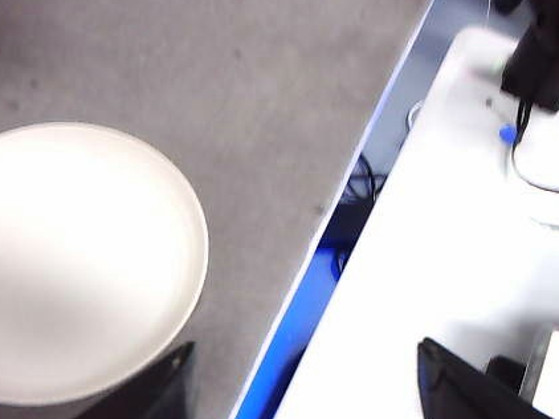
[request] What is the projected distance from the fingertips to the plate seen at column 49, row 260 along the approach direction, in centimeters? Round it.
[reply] 27 centimeters
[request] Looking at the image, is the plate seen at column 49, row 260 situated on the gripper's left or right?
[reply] Left
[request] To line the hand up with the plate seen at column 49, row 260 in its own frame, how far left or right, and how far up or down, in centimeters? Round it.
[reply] Left: 18 centimeters, down: 9 centimeters
